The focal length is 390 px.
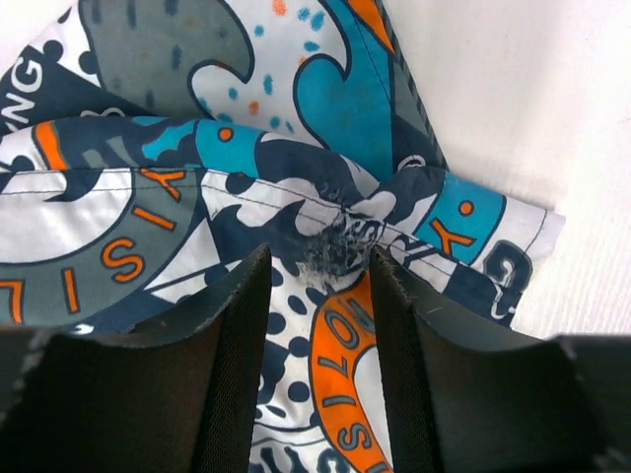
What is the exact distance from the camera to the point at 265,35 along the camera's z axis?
17.0 centimetres

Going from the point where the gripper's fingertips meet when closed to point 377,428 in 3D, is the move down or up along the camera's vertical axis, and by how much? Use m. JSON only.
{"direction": "down", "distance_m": 0.088}

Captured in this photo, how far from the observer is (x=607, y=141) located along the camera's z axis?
0.169m

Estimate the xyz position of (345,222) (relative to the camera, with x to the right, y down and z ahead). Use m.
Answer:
(0.010, -0.006, 0.173)

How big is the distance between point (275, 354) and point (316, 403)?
3.6 cm

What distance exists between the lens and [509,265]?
0.177 meters

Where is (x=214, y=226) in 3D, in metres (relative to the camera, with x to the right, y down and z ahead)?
(-0.050, -0.004, 0.179)

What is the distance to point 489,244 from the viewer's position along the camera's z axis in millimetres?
176

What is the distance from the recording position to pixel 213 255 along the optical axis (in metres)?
0.179

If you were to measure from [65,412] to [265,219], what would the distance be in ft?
0.463

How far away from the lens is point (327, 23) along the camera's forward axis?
0.543 ft

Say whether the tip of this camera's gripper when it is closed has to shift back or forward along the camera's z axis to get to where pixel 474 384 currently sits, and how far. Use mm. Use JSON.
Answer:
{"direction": "back", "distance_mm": 105}

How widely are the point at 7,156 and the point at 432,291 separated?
18.8cm

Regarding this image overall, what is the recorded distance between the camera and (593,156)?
0.170 metres

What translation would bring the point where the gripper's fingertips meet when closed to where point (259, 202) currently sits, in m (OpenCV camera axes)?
(-0.027, -0.031, 0.021)

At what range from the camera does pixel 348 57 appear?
172 mm

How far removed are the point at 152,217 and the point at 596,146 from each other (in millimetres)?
201

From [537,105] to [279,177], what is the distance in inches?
4.70

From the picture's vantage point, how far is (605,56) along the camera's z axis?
16.4 centimetres

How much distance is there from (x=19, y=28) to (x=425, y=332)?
0.843 ft

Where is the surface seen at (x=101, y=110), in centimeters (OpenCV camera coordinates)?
(-11.0, -6.1, 18.9)

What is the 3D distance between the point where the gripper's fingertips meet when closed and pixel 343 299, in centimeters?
4.3
